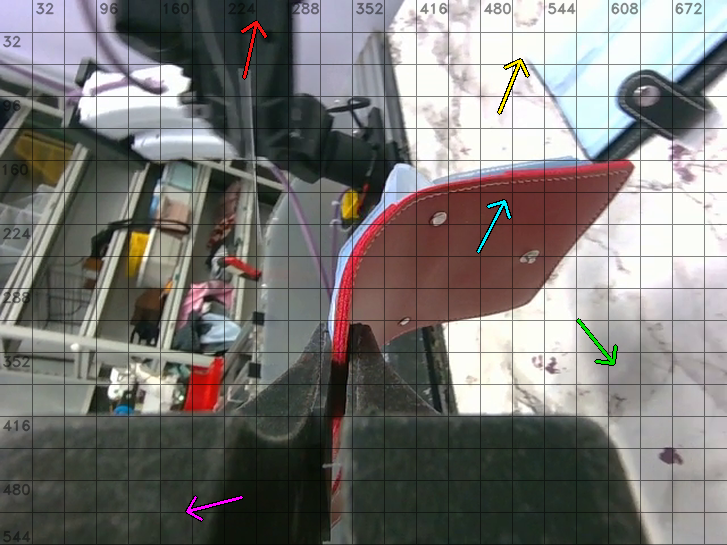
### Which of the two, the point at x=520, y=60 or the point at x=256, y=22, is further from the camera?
the point at x=520, y=60

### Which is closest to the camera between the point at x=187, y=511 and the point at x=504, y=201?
the point at x=187, y=511

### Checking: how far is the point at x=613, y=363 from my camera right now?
about 236 millimetres

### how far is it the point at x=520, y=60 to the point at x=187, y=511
about 412 millimetres

